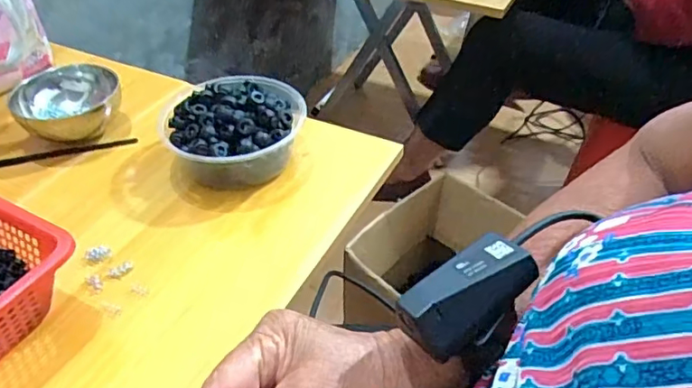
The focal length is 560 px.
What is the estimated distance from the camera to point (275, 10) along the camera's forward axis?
1.335m

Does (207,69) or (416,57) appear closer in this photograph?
(207,69)

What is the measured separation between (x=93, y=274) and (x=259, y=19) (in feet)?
3.152

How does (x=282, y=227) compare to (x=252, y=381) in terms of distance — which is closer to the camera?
(x=252, y=381)

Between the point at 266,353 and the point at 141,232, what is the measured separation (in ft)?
0.915

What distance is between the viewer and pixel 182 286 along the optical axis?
1.537 feet

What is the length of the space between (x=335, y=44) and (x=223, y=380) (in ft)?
4.820

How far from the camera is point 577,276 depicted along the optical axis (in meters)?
0.222

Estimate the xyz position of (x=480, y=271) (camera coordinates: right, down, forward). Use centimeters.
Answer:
(6.5, 3.7, 26.9)

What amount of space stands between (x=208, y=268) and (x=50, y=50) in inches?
17.29

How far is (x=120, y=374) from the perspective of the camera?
40.6 centimetres

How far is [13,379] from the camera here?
40.4 centimetres

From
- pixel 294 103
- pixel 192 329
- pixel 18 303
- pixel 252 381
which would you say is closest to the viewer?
pixel 252 381

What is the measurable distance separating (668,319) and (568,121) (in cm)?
138.6

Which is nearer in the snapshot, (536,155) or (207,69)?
(207,69)

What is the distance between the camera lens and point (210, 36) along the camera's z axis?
119.1 cm

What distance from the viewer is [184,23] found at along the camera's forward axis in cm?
110.1

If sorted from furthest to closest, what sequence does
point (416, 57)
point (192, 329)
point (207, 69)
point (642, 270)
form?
point (416, 57) → point (207, 69) → point (192, 329) → point (642, 270)

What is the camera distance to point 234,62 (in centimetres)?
127.9

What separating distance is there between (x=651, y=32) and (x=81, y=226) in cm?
87.2

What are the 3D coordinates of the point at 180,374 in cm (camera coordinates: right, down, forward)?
(-12.2, 13.3, 41.1)

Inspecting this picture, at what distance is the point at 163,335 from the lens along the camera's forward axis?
1.428 ft

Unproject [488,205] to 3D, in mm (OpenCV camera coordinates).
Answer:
(243, 19, 956)
